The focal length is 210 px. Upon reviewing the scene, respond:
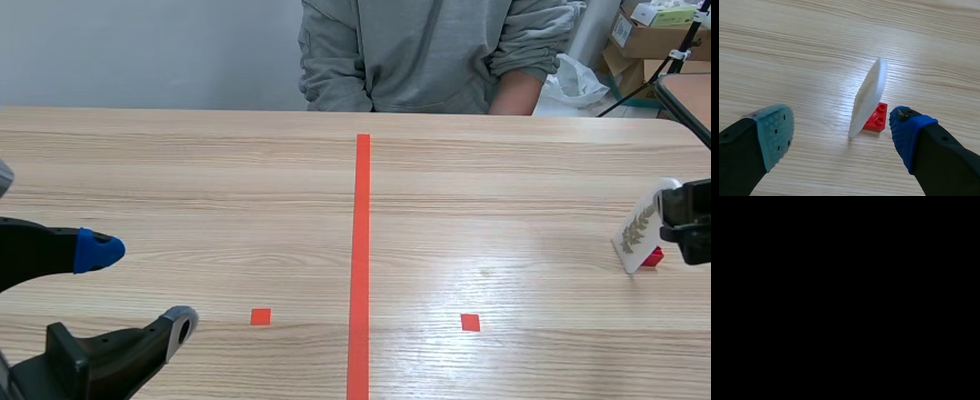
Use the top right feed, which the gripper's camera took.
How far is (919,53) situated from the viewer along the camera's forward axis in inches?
12.53

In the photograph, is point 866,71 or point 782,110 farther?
point 866,71

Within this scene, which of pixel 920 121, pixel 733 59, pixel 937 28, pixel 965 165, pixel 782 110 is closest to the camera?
pixel 965 165

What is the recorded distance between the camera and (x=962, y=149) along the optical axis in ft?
0.263

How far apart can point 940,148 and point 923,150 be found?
16 mm

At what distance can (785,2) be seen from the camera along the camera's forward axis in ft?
1.061

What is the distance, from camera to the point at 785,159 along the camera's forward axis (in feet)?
0.795

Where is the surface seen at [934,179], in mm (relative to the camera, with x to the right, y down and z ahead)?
(39, 37, 92)

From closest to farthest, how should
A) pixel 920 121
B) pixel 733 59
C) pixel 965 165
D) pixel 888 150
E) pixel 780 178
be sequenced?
pixel 965 165 < pixel 920 121 < pixel 780 178 < pixel 888 150 < pixel 733 59

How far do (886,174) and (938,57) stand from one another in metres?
0.194

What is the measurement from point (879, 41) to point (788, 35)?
0.130 meters

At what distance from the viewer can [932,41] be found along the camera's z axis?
33.0cm

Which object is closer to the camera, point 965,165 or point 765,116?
point 965,165

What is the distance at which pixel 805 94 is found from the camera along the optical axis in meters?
0.274

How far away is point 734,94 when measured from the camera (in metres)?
0.263

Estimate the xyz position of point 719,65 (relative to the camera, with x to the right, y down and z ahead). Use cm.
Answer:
(-16.4, -4.1, 27.5)

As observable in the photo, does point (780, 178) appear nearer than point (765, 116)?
No

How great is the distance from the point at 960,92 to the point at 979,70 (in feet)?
0.188

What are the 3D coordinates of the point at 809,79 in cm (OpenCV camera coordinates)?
(-5.2, -2.4, 28.2)

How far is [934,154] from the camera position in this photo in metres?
0.091

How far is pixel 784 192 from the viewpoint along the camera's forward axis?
230 mm

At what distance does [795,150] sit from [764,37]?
161 mm

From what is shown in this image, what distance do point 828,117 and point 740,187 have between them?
6.84 inches
